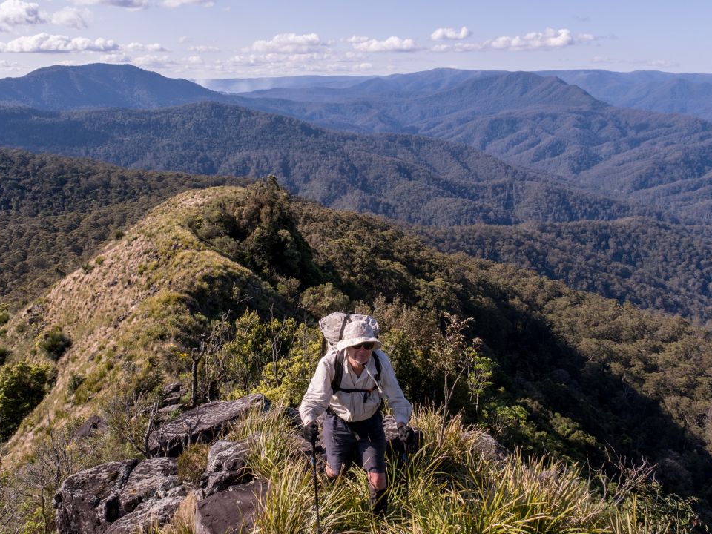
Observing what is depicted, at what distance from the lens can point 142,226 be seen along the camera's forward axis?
30.9m

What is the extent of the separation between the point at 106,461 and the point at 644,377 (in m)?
66.6

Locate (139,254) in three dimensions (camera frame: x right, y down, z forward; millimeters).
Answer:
(-11730, -694, 25154)

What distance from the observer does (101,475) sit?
6.06 metres

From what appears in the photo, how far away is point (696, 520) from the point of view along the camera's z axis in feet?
21.1

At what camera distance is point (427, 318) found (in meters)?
22.3

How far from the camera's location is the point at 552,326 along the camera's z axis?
69.9 m

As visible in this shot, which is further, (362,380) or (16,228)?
(16,228)

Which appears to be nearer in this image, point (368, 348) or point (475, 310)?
point (368, 348)

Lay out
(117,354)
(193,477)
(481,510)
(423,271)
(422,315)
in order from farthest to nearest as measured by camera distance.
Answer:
(423,271) → (422,315) → (117,354) → (193,477) → (481,510)

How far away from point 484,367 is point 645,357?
65801 millimetres

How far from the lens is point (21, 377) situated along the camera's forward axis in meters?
17.7

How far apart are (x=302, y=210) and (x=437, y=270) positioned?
18.9 meters

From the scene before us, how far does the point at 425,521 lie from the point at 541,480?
1.30m

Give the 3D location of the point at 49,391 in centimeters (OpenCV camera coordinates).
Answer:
(-1184, 483, 1788)

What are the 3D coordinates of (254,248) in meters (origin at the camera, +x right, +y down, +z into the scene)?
(-6.12, -1.13, 28.07)

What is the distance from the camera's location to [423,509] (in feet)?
14.4

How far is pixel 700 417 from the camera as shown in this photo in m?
52.6

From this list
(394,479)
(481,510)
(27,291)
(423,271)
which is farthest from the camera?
(423,271)

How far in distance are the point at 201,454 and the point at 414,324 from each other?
1036 cm

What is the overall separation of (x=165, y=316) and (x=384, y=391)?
13974 mm

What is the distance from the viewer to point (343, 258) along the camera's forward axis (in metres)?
39.6
